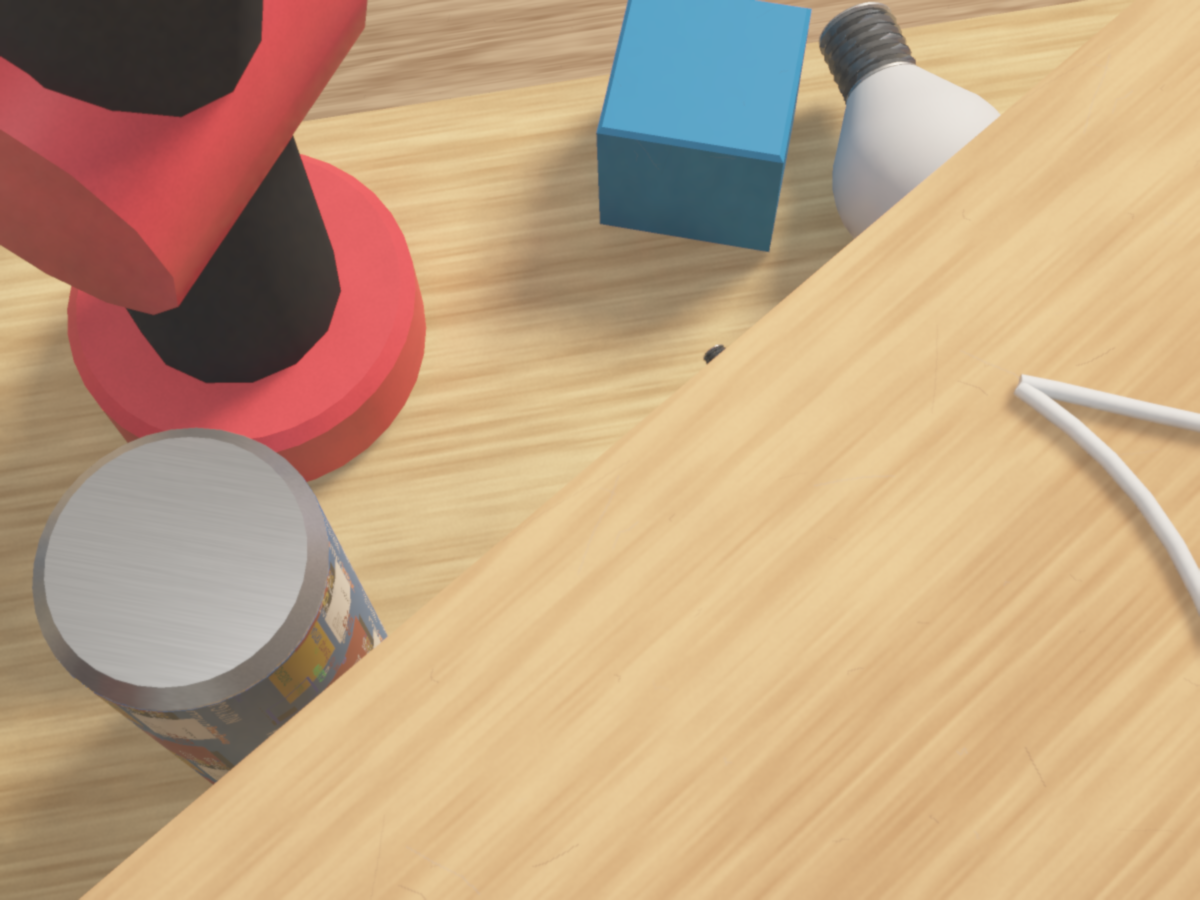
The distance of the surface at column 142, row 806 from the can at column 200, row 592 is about 5 inches.
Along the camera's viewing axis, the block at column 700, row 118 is 19 inches out.
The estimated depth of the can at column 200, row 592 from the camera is 14 inches.
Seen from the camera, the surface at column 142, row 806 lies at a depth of 18 inches.
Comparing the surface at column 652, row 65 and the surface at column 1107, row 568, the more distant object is the surface at column 652, row 65.
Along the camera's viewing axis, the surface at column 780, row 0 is 61 inches out.
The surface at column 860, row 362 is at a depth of 11 inches.
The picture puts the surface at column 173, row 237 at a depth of 14 inches.
